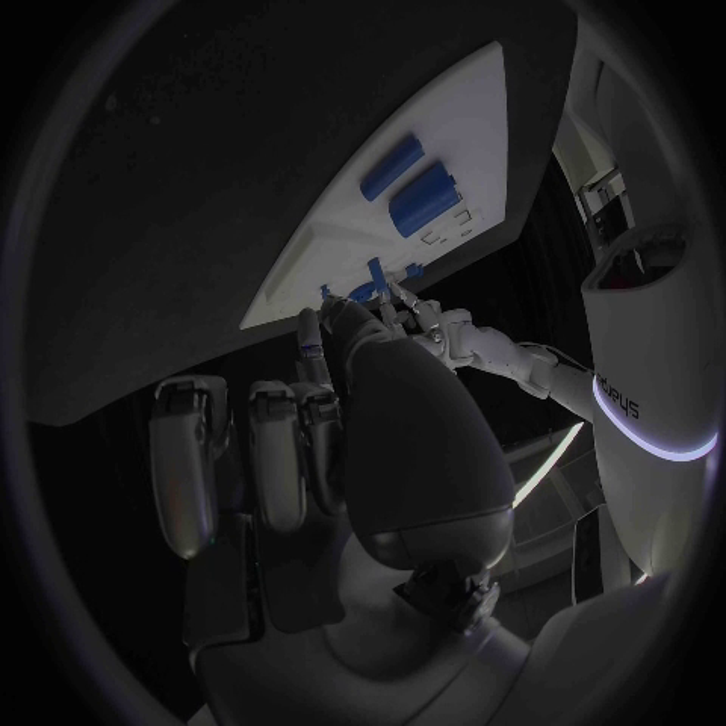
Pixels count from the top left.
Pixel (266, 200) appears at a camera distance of 0.113 m.
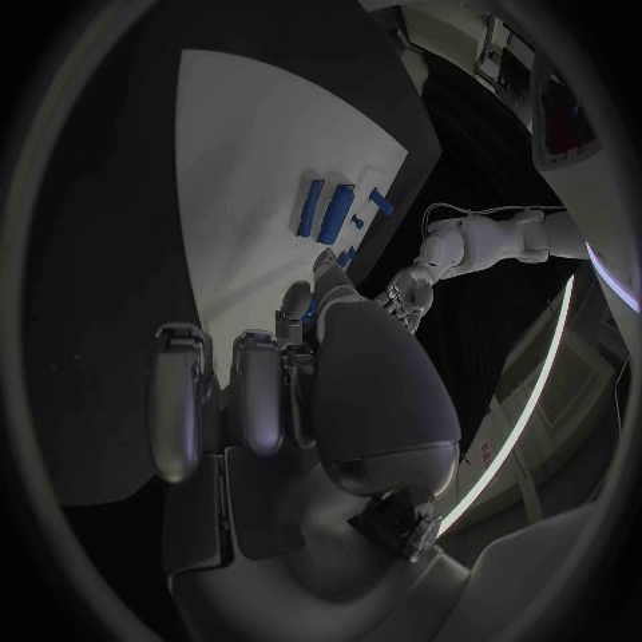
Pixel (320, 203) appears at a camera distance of 0.195 m.
